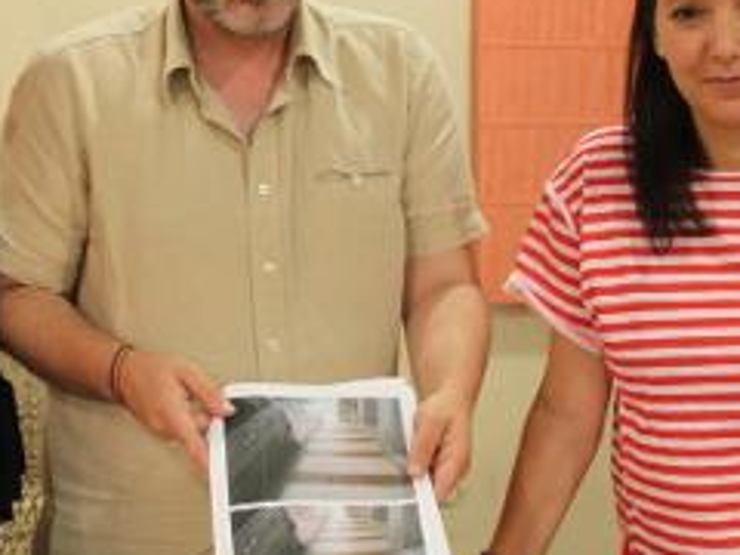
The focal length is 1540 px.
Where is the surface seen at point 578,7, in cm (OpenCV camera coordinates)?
(50, -64, 369)

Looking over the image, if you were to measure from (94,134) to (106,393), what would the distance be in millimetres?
325

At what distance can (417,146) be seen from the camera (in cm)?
197

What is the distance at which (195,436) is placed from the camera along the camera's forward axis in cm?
154

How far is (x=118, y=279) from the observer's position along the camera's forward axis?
1850mm

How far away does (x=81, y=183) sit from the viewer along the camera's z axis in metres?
1.86

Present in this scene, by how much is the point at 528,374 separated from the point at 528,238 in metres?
2.08

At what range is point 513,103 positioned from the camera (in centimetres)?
366

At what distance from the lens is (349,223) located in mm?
1914

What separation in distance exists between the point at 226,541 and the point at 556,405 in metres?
0.49

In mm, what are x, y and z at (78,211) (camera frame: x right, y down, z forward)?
(-353, -80, 1853)

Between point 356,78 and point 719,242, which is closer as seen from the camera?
point 719,242

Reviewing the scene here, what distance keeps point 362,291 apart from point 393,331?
84 mm

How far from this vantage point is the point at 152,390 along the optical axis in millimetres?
1607

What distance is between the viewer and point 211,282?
1.86 m

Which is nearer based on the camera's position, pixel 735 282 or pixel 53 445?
pixel 735 282

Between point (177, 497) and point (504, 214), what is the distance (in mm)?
1955

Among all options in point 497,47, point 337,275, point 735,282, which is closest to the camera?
point 735,282

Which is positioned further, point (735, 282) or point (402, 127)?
point (402, 127)

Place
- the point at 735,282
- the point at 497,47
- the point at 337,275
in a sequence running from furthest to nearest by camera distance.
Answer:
1. the point at 497,47
2. the point at 337,275
3. the point at 735,282

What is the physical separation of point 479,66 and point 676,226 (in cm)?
204

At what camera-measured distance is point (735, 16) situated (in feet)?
5.37

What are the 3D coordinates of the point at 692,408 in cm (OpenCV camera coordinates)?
(33, 14, 162)
